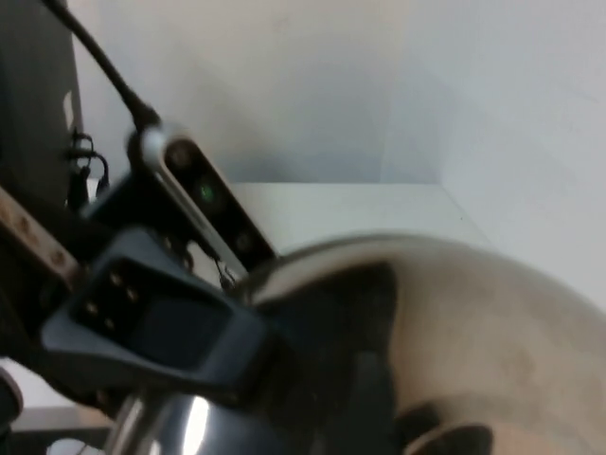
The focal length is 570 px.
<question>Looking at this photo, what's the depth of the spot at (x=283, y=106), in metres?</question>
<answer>The depth is 1.172m.</answer>
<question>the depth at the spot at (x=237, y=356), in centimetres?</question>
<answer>Approximately 14.3cm.</answer>
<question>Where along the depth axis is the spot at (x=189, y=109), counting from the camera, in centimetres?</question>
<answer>The camera is 112.1cm from the spot at (x=189, y=109).</answer>
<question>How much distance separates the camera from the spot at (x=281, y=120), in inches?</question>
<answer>Its depth is about 46.8in.</answer>
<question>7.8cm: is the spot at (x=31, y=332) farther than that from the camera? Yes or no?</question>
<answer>Yes</answer>
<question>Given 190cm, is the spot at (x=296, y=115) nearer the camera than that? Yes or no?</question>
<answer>Yes</answer>
